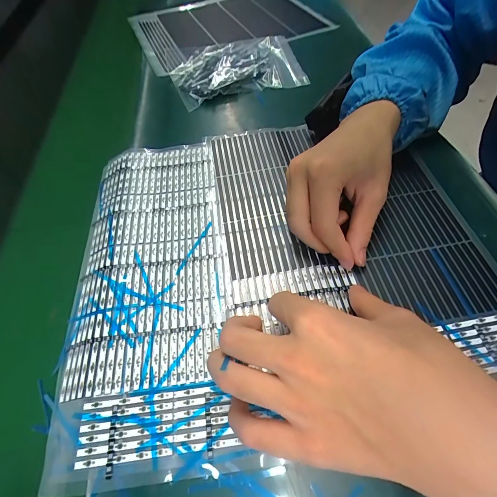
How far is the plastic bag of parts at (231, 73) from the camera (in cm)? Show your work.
Endpoints: (174, 85), (295, 57)
Actual span ≈ 17.9 cm
Span in pixels = √((295 - 174)² + (85 - 57)²) = 124 px
Focal length ≈ 290 px
Depth = focal length · actual span / span in pixels = 290 · 17.9 / 124 = 41.9 cm
